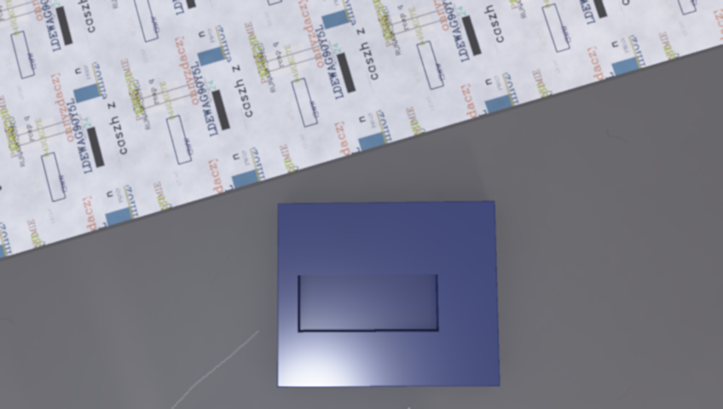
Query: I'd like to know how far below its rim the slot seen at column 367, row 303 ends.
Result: 1.0 cm
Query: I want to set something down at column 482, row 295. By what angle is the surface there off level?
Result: 0°
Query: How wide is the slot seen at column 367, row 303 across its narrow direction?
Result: 2.3 cm
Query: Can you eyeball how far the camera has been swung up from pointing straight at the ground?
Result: 5°
